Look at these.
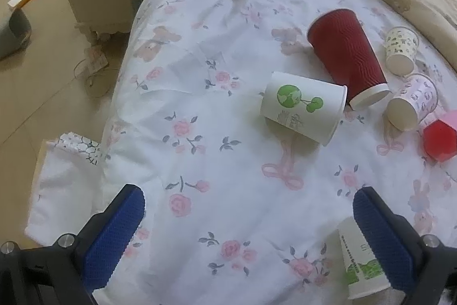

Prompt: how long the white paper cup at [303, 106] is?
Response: about 82 mm

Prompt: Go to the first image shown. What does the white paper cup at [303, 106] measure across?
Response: about 56 mm

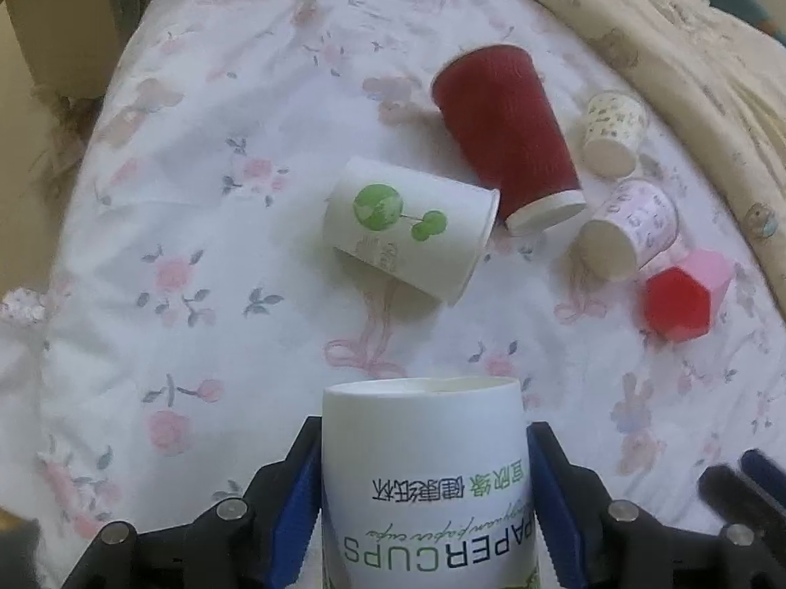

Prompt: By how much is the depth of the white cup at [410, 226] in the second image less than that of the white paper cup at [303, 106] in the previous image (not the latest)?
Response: 40 mm

